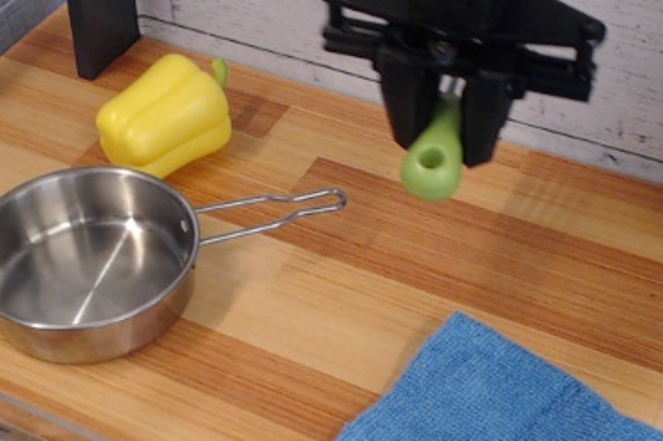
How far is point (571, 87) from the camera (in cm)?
38.7
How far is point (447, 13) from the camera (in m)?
0.375
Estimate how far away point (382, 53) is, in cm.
39.8
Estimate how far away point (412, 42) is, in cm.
40.2
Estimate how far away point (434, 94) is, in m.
0.438
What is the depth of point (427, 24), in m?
0.381
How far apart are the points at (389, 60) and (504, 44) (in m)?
0.041
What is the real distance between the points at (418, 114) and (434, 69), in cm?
2.1
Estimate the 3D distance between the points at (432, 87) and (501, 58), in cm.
4.8
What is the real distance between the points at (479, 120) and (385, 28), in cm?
4.8
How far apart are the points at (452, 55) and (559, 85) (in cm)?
3.9
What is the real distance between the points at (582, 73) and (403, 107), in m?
0.067
